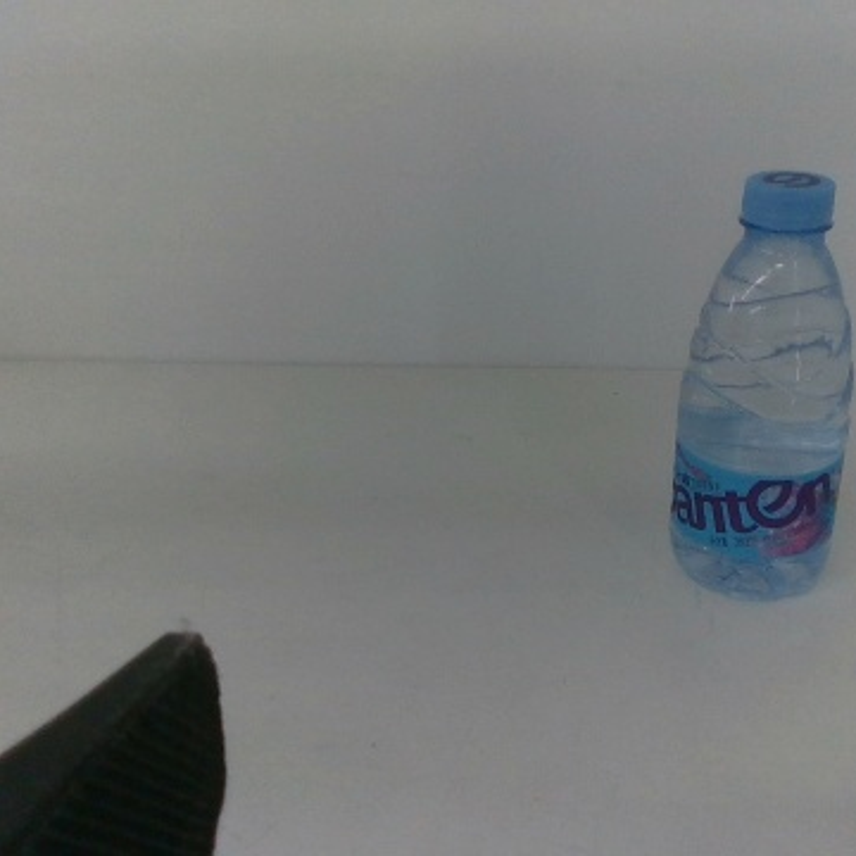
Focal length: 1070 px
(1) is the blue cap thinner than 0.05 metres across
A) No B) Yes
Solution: B
